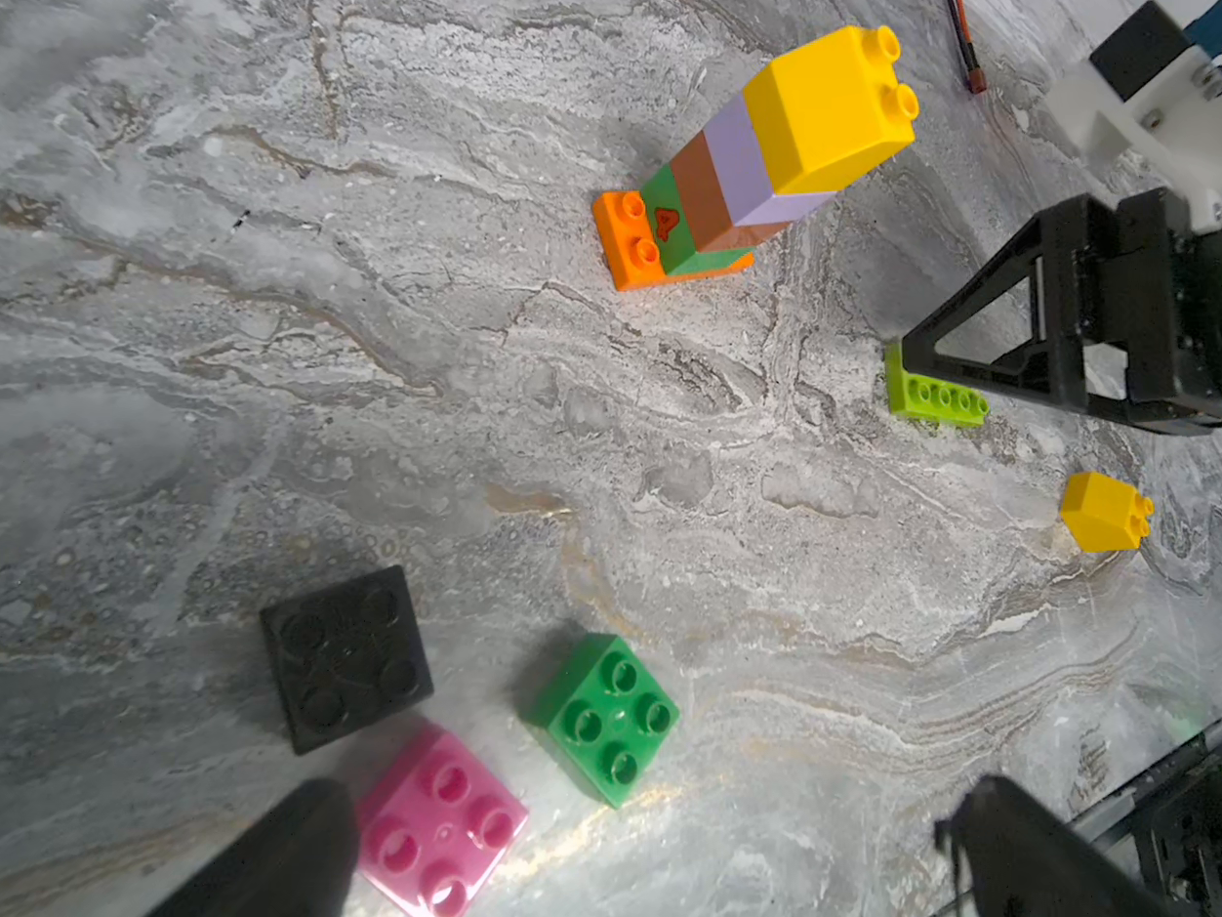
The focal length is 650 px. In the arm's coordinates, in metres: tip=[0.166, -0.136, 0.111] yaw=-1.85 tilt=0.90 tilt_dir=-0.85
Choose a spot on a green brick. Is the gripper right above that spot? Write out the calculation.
Green brick: at (606, 714)
Going straight down, the gripper lands at: (465, 737)
Offset right in the picture ≈ 0.040 m
Offset up in the picture ≈ 0.003 m
Picture right, in the arm's axes = (cos(yaw), sin(yaw)) = (cos(-1.85), sin(-1.85)) = (-0.276, -0.961)
Picture up, in the arm's axes = (-sin(yaw), cos(yaw)) = (0.961, -0.276)
Move = offset right × picture right + offset up × picture up = 0.040 × (-0.276, -0.961) + 0.003 × (0.961, -0.276) = (-0.008, -0.039) m
Target = tip + move = (0.166, -0.136) + (-0.008, -0.039) = (0.158, -0.175) m
Distance to move = √((-0.008)² + (-0.039)²) = 0.040 m
Lined up (within 0.02 m)? 0.040 ≥ 0.02, so no
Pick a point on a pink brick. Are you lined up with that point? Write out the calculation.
Pink brick: at (436, 820)
Going straight down, the gripper lands at: (465, 737)
Offset right in the picture ≈ -0.005 m
Offset up in the picture ≈ -0.017 m
Picture right, in the arm's axes = (cos(yaw), sin(yaw)) = (cos(-1.85), sin(-1.85)) = (-0.276, -0.961)
Picture up, in the arm's axes = (-sin(yaw), cos(yaw)) = (0.961, -0.276)
Move = offset right × picture right + offset up × picture up = -0.005 × (-0.276, -0.961) + (-0.017) × (0.961, -0.276) = (-0.015, 0.009) m
Target = tip + move = (0.166, -0.136) + (-0.015, 0.009) = (0.151, -0.127) m
Distance to move = √((-0.015)² + 0.009²) = 0.017 m
Lined up (within 0.02 m)? 0.017 < 0.02, so yes
